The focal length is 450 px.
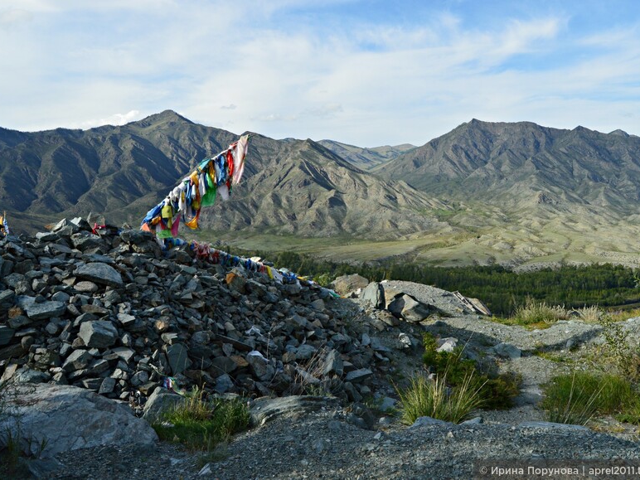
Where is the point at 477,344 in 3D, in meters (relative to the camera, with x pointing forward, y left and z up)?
(16.26, -5.72, -3.81)

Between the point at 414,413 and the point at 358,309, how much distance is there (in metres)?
9.10

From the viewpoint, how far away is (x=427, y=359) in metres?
13.0

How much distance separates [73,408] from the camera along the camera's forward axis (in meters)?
6.50

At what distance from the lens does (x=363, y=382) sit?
11.2 metres

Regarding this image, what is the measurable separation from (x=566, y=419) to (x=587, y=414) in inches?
60.0

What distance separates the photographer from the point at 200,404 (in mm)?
7235

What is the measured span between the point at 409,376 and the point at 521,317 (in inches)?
420

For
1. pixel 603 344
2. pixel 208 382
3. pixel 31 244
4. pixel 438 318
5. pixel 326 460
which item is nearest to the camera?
pixel 326 460

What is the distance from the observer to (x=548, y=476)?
4457 millimetres

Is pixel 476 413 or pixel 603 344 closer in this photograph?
pixel 476 413

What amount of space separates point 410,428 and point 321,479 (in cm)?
214

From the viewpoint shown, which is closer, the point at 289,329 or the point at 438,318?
the point at 289,329

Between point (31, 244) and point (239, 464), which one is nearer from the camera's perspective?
point (239, 464)

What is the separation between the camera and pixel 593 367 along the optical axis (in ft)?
41.0

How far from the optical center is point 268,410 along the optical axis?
284 inches

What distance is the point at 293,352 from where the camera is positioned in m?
11.0

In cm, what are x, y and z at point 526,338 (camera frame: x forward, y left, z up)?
(1689, -786, -375)

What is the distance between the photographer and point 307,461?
5.50 meters

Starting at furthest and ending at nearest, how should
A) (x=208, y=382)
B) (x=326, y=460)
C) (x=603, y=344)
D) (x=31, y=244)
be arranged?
(x=603, y=344) > (x=31, y=244) > (x=208, y=382) > (x=326, y=460)

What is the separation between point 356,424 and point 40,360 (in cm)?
565

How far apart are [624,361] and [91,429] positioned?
39.5ft

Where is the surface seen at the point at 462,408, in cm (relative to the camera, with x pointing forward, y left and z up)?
(781, -249, -294)
